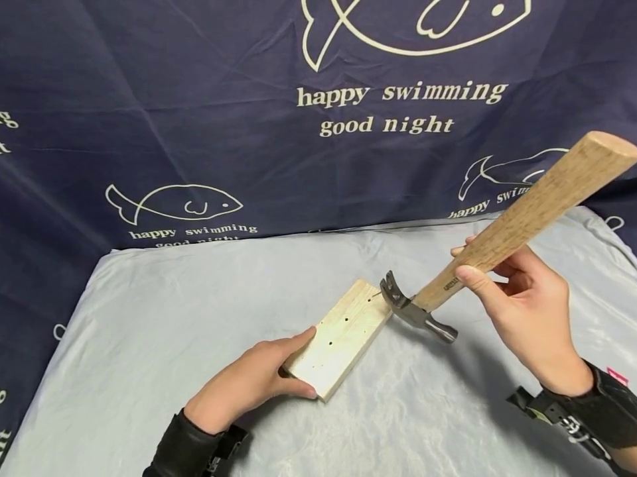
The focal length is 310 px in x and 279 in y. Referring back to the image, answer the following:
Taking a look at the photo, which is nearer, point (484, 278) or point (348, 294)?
point (484, 278)

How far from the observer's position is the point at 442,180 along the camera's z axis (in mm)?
507

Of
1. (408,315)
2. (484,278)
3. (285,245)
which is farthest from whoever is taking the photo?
(285,245)

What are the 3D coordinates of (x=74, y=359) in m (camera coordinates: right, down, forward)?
(-0.401, 0.221, 0.516)

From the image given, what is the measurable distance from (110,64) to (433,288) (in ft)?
1.528

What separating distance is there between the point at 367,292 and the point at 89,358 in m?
0.474

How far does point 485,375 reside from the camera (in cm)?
45.6

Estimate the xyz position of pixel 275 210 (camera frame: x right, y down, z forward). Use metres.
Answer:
(-0.081, -0.058, 0.582)

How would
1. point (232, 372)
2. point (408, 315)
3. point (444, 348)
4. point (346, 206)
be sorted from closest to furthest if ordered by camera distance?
point (232, 372) → point (408, 315) → point (444, 348) → point (346, 206)

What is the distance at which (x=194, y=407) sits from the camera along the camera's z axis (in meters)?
0.331

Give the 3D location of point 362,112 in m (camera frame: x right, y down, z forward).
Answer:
(0.060, -0.189, 0.418)

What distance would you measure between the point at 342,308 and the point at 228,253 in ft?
0.934

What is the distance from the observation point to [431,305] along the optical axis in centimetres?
39.1

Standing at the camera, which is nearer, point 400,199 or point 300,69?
point 300,69

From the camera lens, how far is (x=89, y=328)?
1.800 ft

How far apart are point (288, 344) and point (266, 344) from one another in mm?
29

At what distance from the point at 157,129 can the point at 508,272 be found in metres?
0.474

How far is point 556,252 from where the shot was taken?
1.912ft

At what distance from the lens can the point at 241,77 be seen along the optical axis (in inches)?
14.60

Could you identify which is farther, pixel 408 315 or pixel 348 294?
pixel 348 294

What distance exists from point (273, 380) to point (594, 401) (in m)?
0.316

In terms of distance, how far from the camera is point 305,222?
609 mm

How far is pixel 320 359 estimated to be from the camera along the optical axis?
0.448 metres
